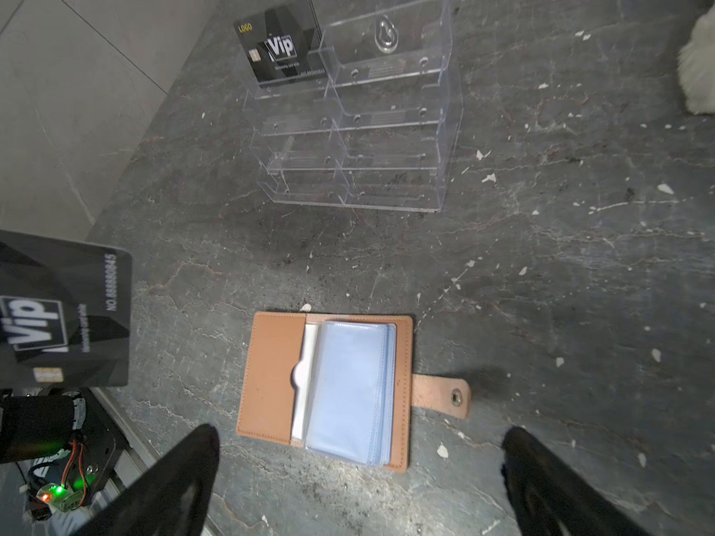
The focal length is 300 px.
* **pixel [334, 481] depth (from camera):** 23.5 cm
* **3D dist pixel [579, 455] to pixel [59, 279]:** 26.7 cm
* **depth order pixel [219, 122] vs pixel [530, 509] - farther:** pixel [219, 122]
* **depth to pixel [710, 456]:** 15.8 cm
